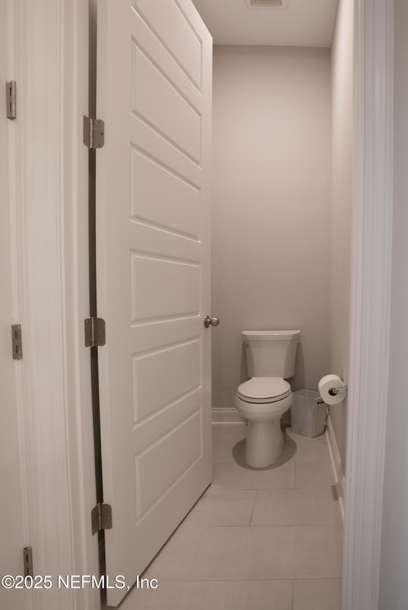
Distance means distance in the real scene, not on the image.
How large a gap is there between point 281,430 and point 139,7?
2.69 m

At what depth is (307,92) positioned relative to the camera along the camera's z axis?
10.4 ft

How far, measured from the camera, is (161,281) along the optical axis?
176cm

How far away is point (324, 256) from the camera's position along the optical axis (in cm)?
322

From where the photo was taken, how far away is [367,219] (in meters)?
1.20

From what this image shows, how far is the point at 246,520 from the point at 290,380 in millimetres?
1432

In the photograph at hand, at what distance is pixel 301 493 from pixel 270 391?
0.59 m

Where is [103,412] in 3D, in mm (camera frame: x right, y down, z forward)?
(-334, 359, 1422)

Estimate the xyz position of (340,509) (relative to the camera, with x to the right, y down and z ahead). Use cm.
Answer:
(65, 98, 205)

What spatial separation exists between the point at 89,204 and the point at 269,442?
1.83m

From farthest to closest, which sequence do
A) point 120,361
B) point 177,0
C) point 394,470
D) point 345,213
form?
point 345,213, point 177,0, point 120,361, point 394,470

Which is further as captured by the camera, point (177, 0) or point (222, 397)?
point (222, 397)

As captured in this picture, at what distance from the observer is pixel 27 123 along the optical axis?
1225mm

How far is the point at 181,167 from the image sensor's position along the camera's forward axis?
1.94 m

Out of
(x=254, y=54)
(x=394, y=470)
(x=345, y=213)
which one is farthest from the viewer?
(x=254, y=54)

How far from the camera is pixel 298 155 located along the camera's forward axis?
10.5 feet

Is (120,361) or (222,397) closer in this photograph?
(120,361)

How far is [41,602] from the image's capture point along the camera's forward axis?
51.4 inches

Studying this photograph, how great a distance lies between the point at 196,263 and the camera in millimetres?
2129

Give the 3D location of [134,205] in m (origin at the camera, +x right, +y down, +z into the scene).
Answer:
(-0.25, -0.36, 1.55)

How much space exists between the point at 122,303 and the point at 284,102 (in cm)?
245

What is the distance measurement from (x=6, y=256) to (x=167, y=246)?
28.4 inches

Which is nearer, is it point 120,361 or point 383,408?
point 383,408
